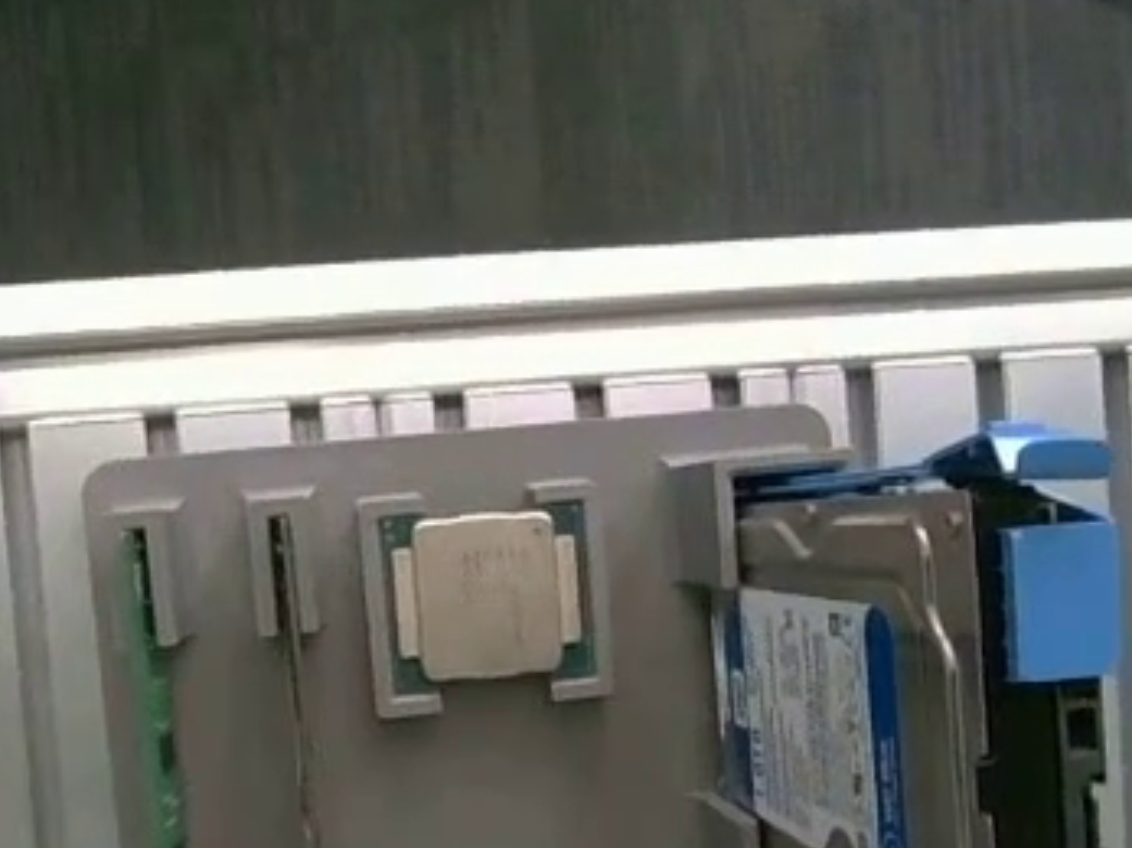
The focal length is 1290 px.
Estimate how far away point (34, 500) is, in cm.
35.3
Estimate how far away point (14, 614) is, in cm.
35.1
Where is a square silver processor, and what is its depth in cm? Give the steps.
Location: (484, 585)
Edge pixels: (399, 596), (566, 596)
Size in pixels = 566 - 399 = 167 px
Actual size ≈ 4.4 cm
Depth = focal length × actual size / size in pixels = 1290 × 4.4 / 167 = 34.0 cm
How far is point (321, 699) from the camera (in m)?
0.352
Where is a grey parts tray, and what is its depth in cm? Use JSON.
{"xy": [370, 846], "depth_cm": 35.4}
